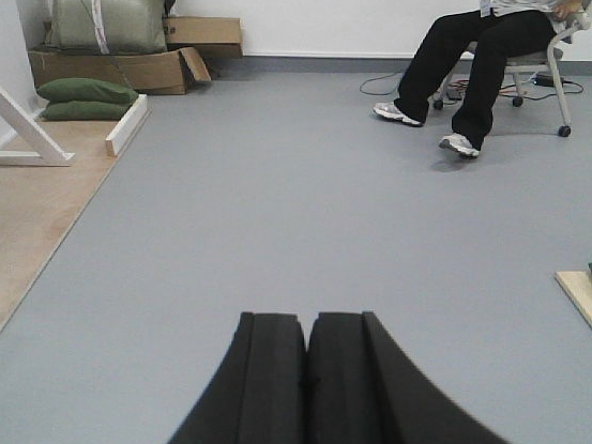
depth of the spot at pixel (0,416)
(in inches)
47.7 inches
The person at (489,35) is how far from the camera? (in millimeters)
2418 millimeters
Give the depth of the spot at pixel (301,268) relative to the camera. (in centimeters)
171.6 centimeters
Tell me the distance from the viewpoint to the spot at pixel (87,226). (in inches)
75.4 inches
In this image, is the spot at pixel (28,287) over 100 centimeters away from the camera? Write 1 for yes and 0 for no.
1
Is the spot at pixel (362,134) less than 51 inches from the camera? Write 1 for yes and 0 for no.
0
